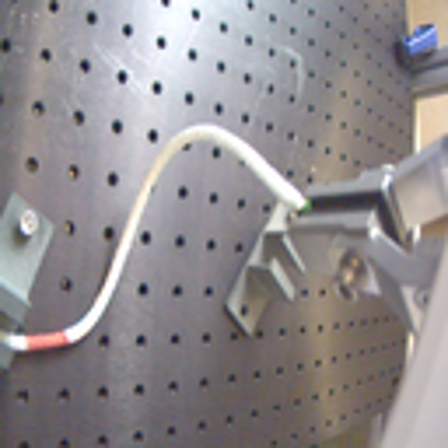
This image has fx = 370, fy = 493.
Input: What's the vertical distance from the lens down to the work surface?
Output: It's 217 millimetres up.
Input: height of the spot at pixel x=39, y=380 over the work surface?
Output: It's 0 millimetres up.
